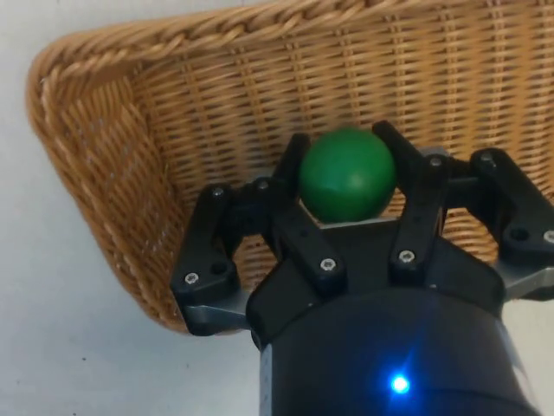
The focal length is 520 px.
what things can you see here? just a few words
black gripper, green ball, wicker basket, white surface
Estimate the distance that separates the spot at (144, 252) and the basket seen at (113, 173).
51 mm
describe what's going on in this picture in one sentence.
a black robot gripper has its fingers around a green ball over a brown wicker basket on a white surface.
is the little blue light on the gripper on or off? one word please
on
